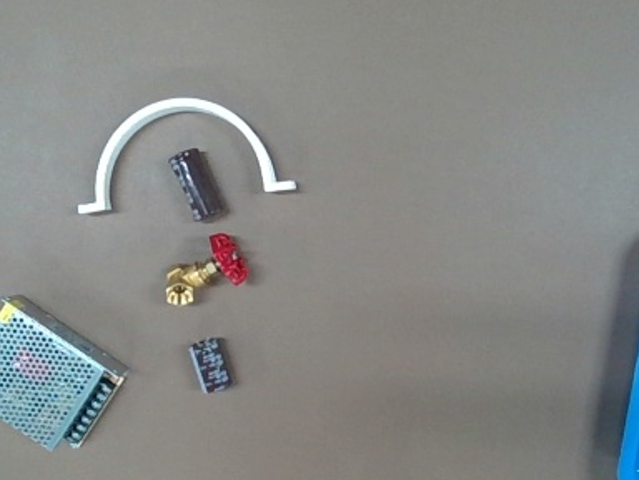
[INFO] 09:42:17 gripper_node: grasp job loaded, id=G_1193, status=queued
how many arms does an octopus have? An octopus has eight arms.
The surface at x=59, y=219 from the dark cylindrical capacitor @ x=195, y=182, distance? 14 cm.
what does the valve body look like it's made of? brass, or a similar yellow metal
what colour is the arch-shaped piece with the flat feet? white
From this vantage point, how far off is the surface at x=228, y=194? 61 cm.
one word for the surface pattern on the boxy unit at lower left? Perforated
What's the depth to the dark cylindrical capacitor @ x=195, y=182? 58 cm.
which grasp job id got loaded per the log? The loaded grasp job id is G_1193.
